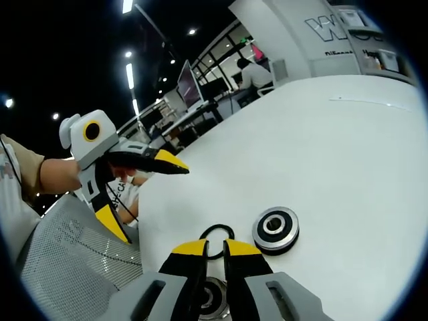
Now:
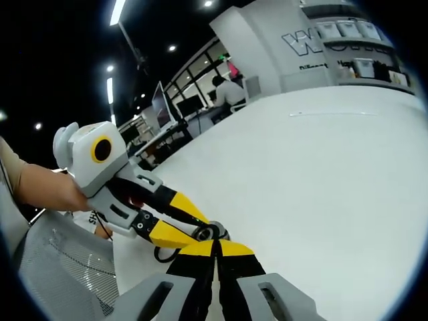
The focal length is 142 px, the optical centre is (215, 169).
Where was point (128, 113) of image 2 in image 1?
[150, 97]
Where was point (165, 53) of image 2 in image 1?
[186, 37]
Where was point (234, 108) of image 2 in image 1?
[261, 91]
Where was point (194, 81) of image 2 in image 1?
[217, 65]
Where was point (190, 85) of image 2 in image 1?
[213, 68]
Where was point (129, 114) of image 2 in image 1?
[152, 97]
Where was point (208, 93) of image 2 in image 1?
[233, 76]
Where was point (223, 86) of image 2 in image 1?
[249, 69]
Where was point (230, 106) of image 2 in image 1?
[257, 89]
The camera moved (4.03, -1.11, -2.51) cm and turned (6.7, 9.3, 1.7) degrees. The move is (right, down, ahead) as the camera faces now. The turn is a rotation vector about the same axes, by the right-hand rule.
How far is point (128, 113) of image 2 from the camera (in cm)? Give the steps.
Match in image 1: (150, 97)
Lens distortion: too large to triangulate
Depth: about 377.0 cm
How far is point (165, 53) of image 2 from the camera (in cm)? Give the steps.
Match in image 1: (186, 37)
Lens distortion: too large to triangulate
Depth: about 224.9 cm
